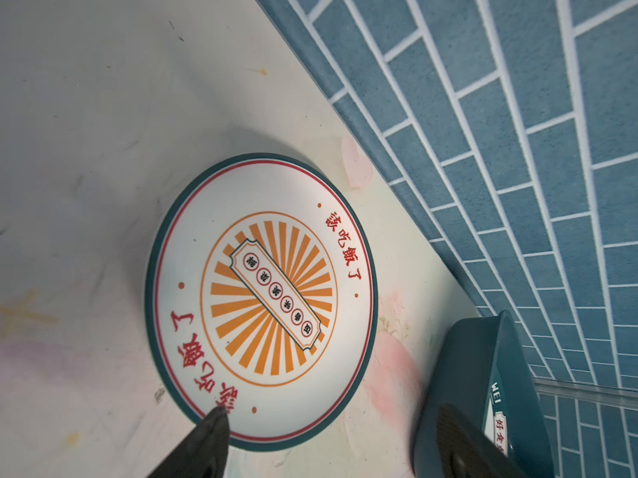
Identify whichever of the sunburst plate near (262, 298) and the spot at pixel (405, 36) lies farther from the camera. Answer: The spot at pixel (405, 36)
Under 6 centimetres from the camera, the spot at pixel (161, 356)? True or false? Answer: False
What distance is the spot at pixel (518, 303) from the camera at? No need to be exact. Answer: 46 centimetres
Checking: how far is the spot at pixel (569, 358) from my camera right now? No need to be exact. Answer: 55 centimetres
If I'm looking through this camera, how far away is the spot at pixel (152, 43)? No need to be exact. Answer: 17 centimetres
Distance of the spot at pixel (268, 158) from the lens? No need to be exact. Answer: 19 centimetres
